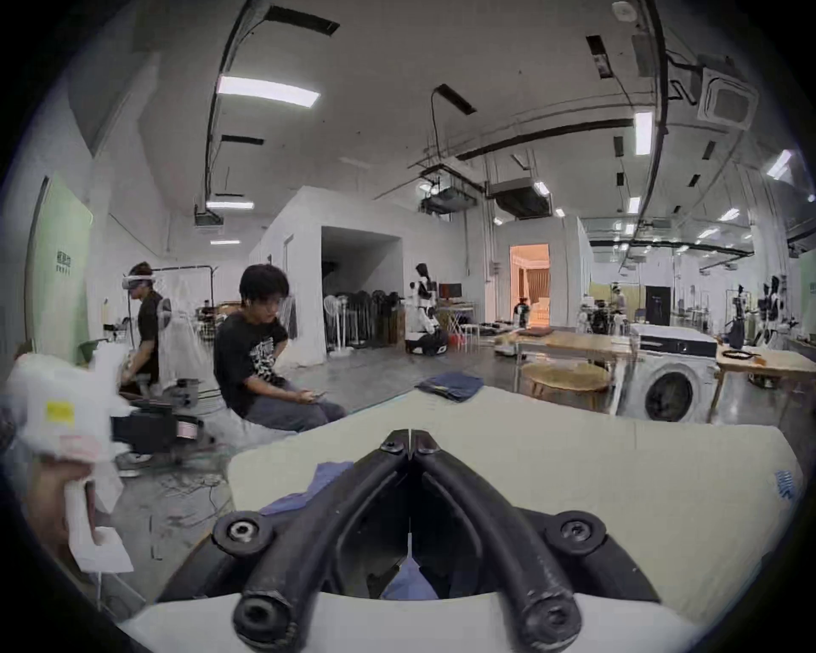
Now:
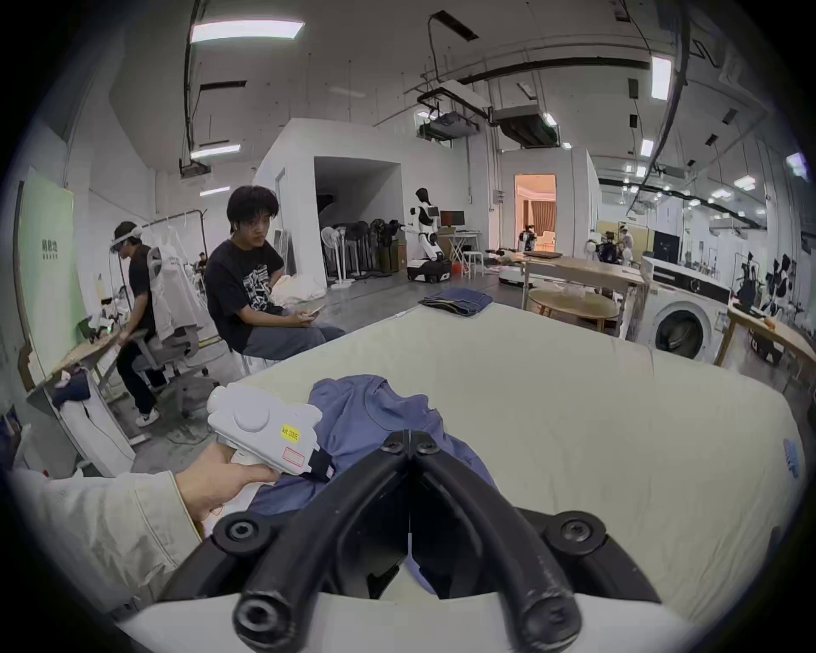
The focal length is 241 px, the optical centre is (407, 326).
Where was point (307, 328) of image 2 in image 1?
[308, 404]
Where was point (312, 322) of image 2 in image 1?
[314, 400]
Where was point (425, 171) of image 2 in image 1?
[425, 245]
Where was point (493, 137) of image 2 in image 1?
[489, 210]
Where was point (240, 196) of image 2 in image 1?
[253, 273]
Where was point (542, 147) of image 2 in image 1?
[535, 217]
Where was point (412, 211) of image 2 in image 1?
[412, 285]
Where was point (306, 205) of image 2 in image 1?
[311, 272]
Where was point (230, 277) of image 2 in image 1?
[239, 346]
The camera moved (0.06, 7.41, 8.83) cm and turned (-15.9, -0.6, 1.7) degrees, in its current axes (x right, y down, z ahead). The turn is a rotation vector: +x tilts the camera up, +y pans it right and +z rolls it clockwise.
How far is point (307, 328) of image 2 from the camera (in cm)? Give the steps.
Same point in image 1: (308, 404)
Lens distortion: too large to triangulate
Estimated depth ≈ 103.2 cm
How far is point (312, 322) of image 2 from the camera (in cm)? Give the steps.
Same point in image 1: (314, 400)
Lens distortion: too large to triangulate
Estimated depth ≈ 103.6 cm
